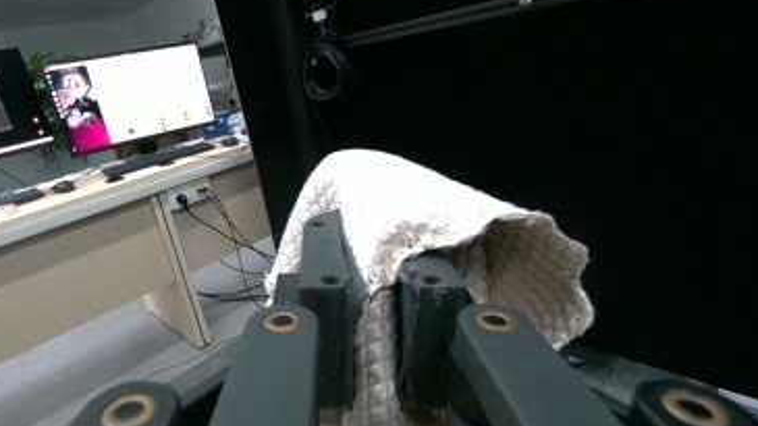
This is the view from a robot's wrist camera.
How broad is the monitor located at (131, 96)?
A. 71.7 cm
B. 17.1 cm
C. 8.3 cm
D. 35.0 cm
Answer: D. 35.0 cm
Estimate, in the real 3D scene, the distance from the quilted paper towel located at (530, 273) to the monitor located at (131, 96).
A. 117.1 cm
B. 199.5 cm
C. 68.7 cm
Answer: B. 199.5 cm
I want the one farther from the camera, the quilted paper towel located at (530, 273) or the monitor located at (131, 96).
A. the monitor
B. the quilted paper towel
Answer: A. the monitor
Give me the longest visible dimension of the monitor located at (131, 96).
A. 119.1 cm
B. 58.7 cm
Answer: B. 58.7 cm
